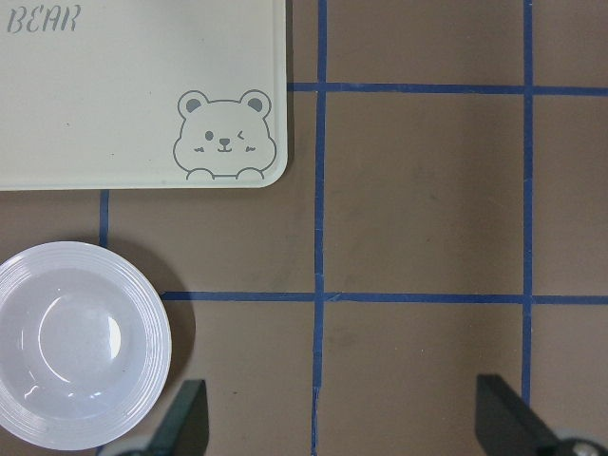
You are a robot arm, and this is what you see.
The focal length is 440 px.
Question: For this image, determine the depth of the spot at column 232, row 340. In cm, please.
Answer: 50.7 cm

Question: the spot at column 79, row 134 further than 100 cm from cam
Answer: no

Question: depth of the spot at column 357, row 404
In cm, please.
Answer: 50.7 cm

Question: Along the viewing direction, how far away is the spot at column 488, row 80? In cm, please.
Answer: 50.7 cm

Question: what is distance of the spot at column 385, row 152 to the camera
In cm, please.
Answer: 50.7 cm

Question: The spot at column 105, row 187 — depth? In cm, please.
Answer: 50.3 cm

